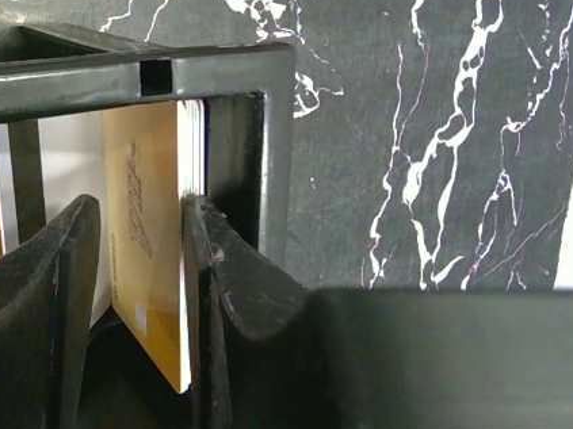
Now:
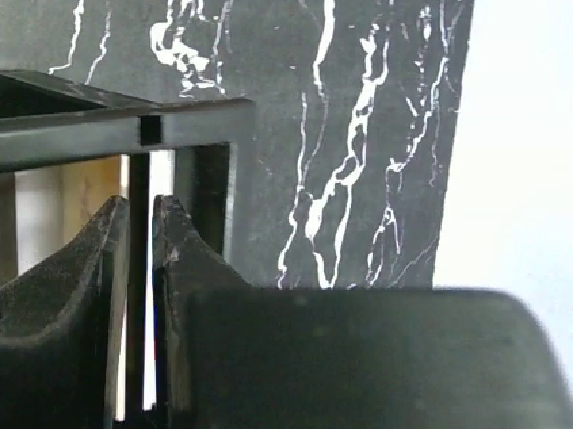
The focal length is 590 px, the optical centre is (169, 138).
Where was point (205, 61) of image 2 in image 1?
[281, 8]
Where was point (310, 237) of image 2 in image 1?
[408, 203]
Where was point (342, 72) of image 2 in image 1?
[446, 18]
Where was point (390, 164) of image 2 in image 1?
[506, 123]
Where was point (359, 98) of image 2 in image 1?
[468, 47]
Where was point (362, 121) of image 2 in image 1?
[471, 74]
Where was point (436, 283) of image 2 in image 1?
[563, 259]
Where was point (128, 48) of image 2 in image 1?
out of view
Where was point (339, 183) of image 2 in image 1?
[443, 144]
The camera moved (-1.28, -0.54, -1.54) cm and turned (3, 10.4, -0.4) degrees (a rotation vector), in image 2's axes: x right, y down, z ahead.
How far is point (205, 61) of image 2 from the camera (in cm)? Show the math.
Same point in image 1: (281, 8)
Lens distortion: small
With the camera's turn undone = (281, 8) rotated by (-3, -10.4, 0.4) degrees = (173, 43)
Shift in x = 173 - 205 = -32 px
Pixels from centre = 173 - 169 = 4 px
Depth = (focal length * move right - pixels from centre * move ahead) / shift = (590 * (-1.28) - 4 * (-1.54)) / (-32) = (-755.2 - (-6.16)) / (-32) = -749.04 / (-32) = 23.4 cm
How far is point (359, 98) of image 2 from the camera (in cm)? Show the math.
Same point in image 1: (468, 47)
Lens distortion: small
With the camera's turn undone = (468, 47) rotated by (-3, -10.4, 0.4) degrees = (343, 85)
Shift in x = 343 - 359 = -16 px
Pixels from centre = 343 - 169 = 174 px
Depth = (focal length * move right - pixels from centre * move ahead) / shift = (590 * (-1.28) - 174 * (-1.54)) / (-16) = (-755.2 - (-267.96)) / (-16) = -487.24 / (-16) = 30.5 cm
